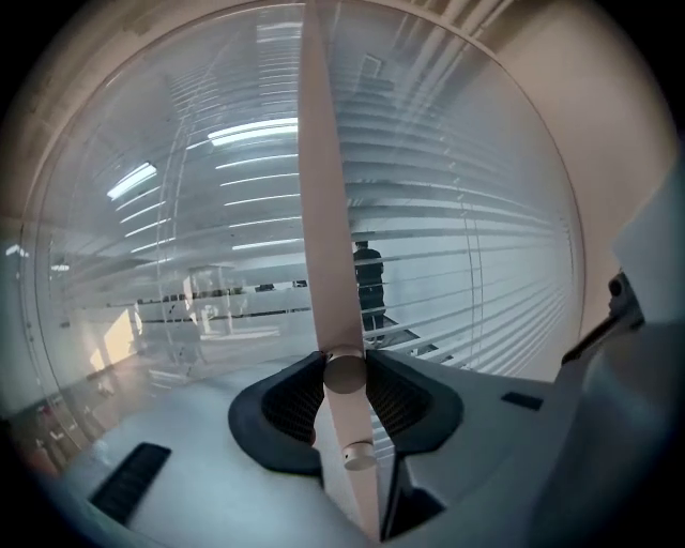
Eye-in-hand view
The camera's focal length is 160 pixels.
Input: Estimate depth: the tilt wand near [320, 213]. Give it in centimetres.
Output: The tilt wand near [320, 213] sits about 10.4 cm away.
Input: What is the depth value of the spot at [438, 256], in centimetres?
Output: Depth: 15.2 cm.
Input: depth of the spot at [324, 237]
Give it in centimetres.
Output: That's 10.5 cm.
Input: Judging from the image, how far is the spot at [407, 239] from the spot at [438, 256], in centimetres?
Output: They're about 4.0 cm apart.
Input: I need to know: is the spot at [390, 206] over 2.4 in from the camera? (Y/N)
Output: Y
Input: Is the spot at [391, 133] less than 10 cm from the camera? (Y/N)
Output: N
